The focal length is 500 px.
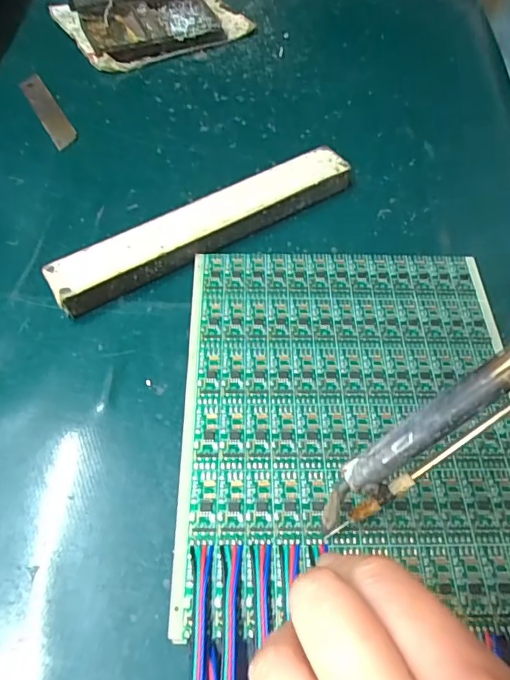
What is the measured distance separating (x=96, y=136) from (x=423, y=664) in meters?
0.366

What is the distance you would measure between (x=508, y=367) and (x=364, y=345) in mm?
97

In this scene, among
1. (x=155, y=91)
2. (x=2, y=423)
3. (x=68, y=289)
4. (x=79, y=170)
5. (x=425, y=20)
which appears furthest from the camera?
(x=425, y=20)

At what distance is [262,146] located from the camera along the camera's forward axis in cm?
36.4

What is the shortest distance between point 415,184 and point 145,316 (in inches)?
8.15

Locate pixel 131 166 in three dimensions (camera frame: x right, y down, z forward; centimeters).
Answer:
(-8.6, -12.1, 34.6)

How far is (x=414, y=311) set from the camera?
27.6cm

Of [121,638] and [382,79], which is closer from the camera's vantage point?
[121,638]

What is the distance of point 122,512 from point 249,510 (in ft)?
0.182

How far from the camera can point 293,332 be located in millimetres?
266

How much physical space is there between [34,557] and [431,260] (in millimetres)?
256

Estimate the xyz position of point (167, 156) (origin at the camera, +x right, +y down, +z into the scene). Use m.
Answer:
(-0.062, -0.130, 0.353)

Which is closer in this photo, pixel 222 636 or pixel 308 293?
pixel 222 636

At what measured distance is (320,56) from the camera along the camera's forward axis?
43.5 cm

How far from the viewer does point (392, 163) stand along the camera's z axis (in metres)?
0.356

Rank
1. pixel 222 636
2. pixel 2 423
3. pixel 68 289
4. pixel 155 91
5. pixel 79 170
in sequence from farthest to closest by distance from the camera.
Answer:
pixel 155 91
pixel 79 170
pixel 68 289
pixel 2 423
pixel 222 636

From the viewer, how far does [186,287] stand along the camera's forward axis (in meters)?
0.287

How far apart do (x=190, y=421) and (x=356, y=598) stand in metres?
0.122

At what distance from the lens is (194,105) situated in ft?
1.270

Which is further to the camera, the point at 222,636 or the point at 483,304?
the point at 483,304

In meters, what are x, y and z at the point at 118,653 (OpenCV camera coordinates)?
(-0.051, 0.118, 0.187)

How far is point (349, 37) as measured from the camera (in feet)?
1.469

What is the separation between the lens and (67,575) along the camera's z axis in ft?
0.659
